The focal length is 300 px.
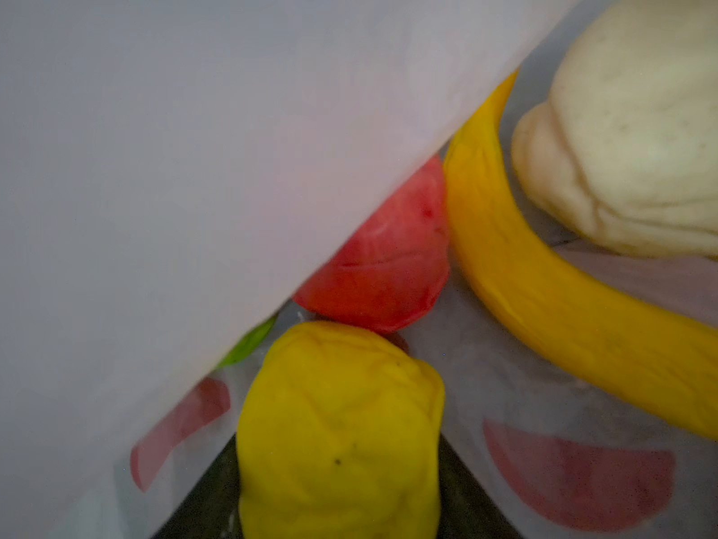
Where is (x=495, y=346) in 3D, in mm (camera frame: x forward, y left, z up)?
(127, -55, -30)

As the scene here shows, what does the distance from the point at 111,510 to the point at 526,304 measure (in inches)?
8.11

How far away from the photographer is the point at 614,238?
10.3cm

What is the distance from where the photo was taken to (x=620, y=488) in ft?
0.368

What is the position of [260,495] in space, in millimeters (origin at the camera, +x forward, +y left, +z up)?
(72, 24, -51)

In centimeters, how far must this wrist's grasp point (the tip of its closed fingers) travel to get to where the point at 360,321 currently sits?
3.6

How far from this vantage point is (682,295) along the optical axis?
4.72 inches

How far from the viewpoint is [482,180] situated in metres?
0.113

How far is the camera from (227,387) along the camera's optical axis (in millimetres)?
142

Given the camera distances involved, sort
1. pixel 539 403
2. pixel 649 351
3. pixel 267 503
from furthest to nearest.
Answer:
pixel 539 403
pixel 649 351
pixel 267 503

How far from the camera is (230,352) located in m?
0.122

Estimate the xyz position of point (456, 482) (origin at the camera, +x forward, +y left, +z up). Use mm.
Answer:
(71, -22, -46)

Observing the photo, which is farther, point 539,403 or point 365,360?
point 539,403

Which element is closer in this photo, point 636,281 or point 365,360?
point 365,360

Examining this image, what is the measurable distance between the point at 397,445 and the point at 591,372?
6.7cm

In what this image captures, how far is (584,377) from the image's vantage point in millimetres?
100

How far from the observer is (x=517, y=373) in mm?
124

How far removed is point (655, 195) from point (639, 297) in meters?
0.052

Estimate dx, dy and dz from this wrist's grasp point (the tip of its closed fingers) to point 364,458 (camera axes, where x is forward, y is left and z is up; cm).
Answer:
(-2.0, -0.8, 0.7)

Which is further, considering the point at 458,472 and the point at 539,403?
the point at 539,403

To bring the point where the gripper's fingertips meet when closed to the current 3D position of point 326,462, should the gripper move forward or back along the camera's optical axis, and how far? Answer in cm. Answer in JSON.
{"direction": "back", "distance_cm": 2.1}

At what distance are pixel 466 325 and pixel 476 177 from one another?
0.184 ft

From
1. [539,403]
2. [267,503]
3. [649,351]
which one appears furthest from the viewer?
[539,403]

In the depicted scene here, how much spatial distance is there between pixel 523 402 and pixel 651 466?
4.2 centimetres

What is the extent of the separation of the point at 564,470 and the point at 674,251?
79 millimetres

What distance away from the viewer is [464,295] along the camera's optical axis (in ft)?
0.433

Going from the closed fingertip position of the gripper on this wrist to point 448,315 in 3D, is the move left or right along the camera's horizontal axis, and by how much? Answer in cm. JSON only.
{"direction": "right", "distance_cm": 4.5}
